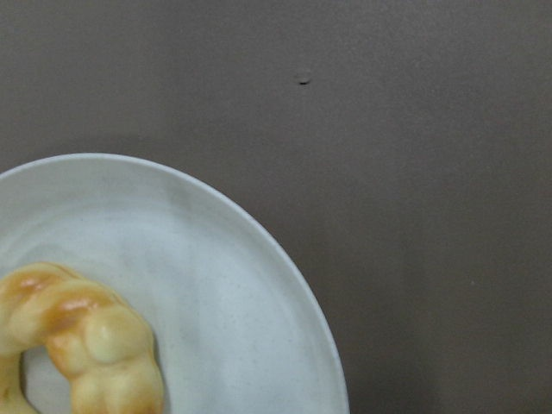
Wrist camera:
1. In this photo, does the point at (257, 154) lie less than 80 mm from the point the shot was taken from? Yes or no?
no
2. What's the depth of the point at (503, 129) in this frame in mm? Roughly is fine.
around 152 mm
3. depth of the point at (410, 195)
[mm] Roughly is fine.
around 159 mm
4. distance camera the point at (394, 201)
[mm] Roughly is fine.
around 160 mm
5. Let me know the depth of the point at (338, 140). [mm] Roughly is fine.
around 163 mm
